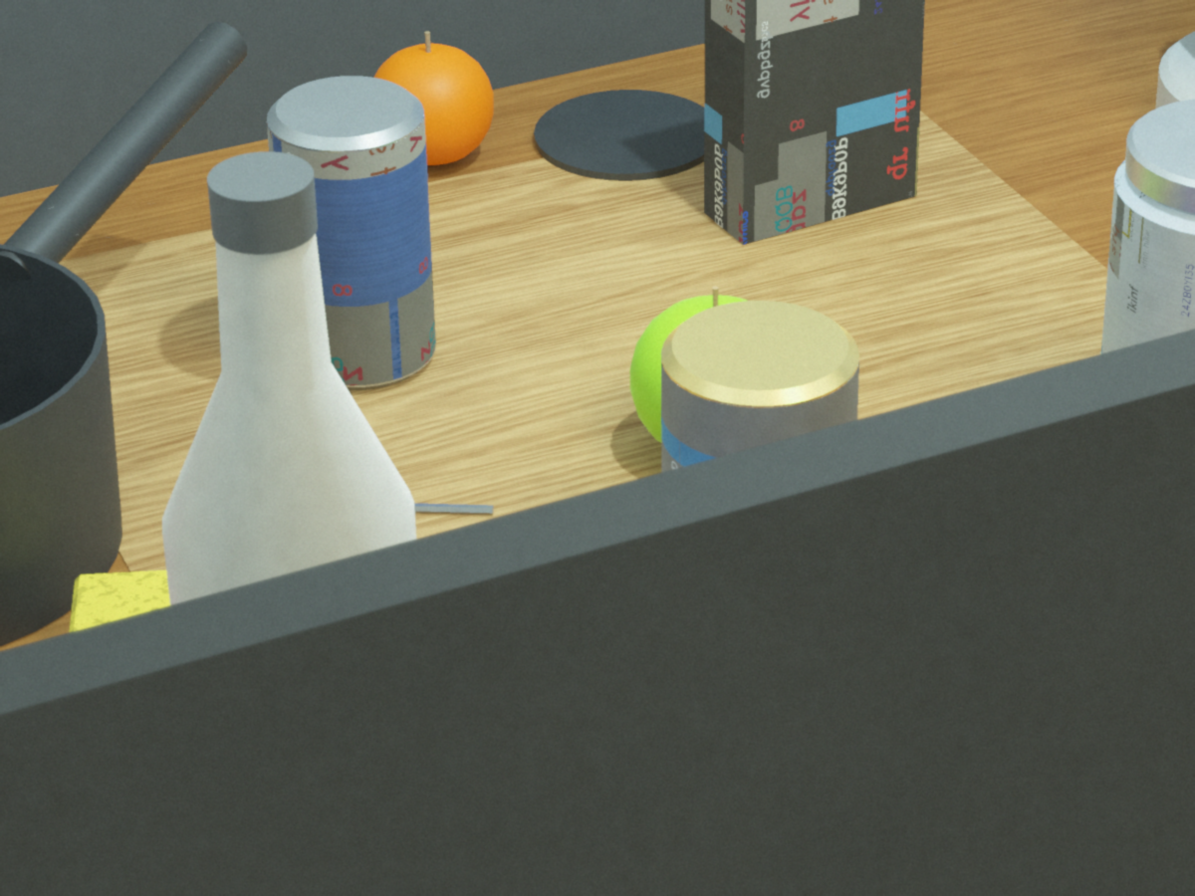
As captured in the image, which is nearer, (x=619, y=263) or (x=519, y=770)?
(x=519, y=770)

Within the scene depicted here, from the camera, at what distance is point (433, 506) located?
1.290 metres

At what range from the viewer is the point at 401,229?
1.337 m

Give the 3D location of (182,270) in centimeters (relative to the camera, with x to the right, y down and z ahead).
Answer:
(-19.1, -8.2, 146.6)

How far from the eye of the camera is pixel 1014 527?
70.0cm

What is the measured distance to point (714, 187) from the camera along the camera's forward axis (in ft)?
4.876

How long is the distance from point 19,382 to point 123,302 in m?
0.130

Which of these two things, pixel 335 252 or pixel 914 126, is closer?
pixel 335 252

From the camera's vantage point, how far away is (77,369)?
1291mm

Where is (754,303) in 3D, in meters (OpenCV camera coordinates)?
(0.060, -0.055, 1.212)

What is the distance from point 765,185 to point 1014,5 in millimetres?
297

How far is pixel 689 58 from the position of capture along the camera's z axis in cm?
164.9

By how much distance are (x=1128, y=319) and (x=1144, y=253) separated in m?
0.033

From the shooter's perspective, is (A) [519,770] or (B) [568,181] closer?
(A) [519,770]

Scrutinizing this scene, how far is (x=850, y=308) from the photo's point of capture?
142.7 centimetres

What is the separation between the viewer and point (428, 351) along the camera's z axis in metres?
1.383

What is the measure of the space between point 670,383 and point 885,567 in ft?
1.610
